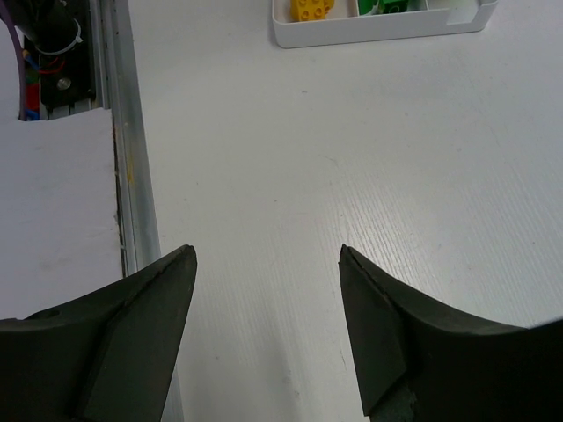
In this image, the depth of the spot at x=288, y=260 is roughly 35.3 cm.
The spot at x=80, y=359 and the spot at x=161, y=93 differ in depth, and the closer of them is the spot at x=80, y=359.
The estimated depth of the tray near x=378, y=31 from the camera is 41.7 cm.
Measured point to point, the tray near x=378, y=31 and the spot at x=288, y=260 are 30.1 cm apart.
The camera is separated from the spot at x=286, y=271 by 34.9 cm.
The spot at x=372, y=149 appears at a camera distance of 38.4 cm.
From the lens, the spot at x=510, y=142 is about 36.9 cm away.
